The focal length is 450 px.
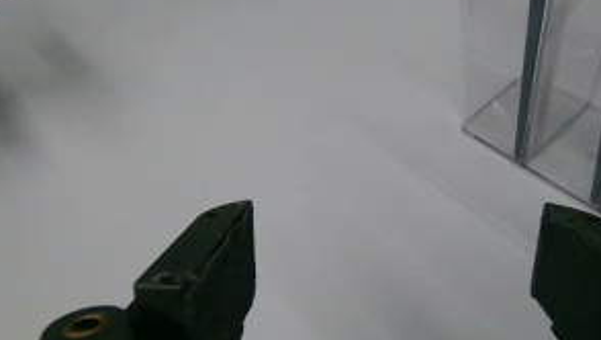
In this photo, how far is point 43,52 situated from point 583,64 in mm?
437

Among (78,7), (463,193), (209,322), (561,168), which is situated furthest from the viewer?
(78,7)

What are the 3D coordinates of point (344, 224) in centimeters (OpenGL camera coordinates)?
(2.2, -2.7, -21.9)

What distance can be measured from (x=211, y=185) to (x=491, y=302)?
0.165m

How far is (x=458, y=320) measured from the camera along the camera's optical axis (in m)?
0.172

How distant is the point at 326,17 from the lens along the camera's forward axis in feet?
1.133

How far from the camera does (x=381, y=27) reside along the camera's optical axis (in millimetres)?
317

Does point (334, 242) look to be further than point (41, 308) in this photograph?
No

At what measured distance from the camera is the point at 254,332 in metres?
0.197

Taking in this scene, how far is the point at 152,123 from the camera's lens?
1.045 feet

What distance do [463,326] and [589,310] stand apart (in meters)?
0.106

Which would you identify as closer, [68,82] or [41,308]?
[41,308]

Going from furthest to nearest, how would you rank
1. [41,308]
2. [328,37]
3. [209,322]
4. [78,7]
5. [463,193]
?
[78,7], [328,37], [41,308], [463,193], [209,322]

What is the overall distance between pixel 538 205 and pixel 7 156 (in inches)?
13.78

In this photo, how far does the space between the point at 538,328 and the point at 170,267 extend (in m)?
0.150

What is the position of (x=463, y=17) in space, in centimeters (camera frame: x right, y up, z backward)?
(6.9, 6.5, -18.6)

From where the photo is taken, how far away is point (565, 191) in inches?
7.66

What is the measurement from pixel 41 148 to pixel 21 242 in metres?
0.083

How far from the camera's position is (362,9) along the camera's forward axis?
33.8cm

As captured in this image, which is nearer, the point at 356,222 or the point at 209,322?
the point at 209,322

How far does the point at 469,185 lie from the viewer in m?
0.212

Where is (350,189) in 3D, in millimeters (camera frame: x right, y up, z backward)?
(27, -10, -232)

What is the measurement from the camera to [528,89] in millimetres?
177
